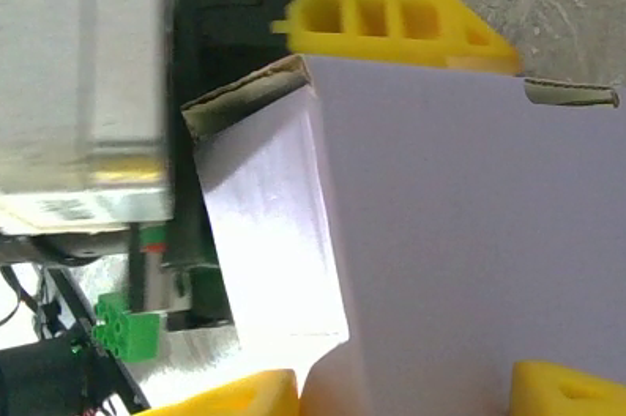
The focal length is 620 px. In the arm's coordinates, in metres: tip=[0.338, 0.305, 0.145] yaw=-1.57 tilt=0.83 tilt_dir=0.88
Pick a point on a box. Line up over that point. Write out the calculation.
Box: at (428, 227)
Going straight down, the gripper lands at: (408, 394)
Offset right in the image ≈ 0.000 m
Offset up in the image ≈ 0.025 m
Image right, in the arm's axes = (cos(yaw), sin(yaw)) = (cos(-1.57), sin(-1.57)) = (0.001, -1.000)
Image up, in the arm's axes = (-sin(yaw), cos(yaw)) = (1.000, 0.001)
Move = offset right × image right + offset up × image up = 0.000 × (0.001, -1.000) + 0.025 × (1.000, 0.001) = (0.025, 0.000) m
Goal = tip + move = (0.338, 0.305) + (0.025, 0.000) = (0.363, 0.305) m
Distance to move = √(0.025² + 0.000²) = 0.025 m
Already lined up (within 0.02 m)? 0.025 ≥ 0.02, so no
